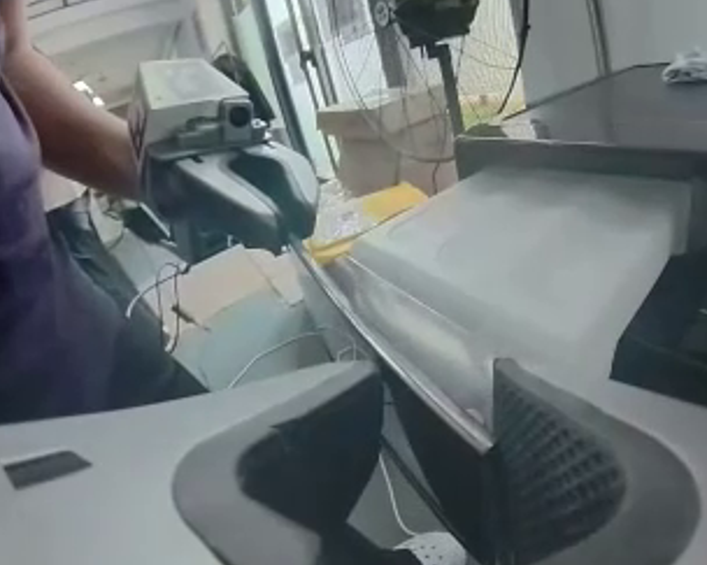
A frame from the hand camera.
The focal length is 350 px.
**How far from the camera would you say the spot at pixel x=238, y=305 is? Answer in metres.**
1.969 m

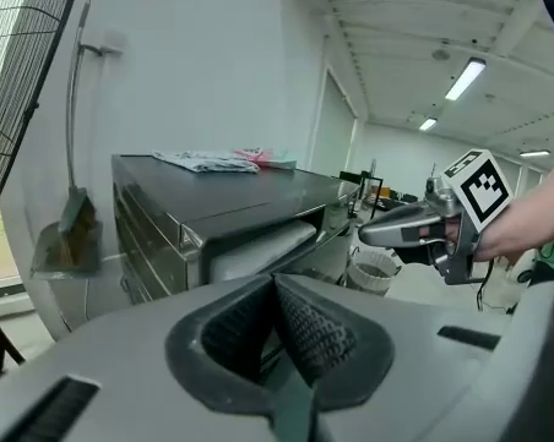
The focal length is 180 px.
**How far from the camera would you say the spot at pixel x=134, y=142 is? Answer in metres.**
0.610 m

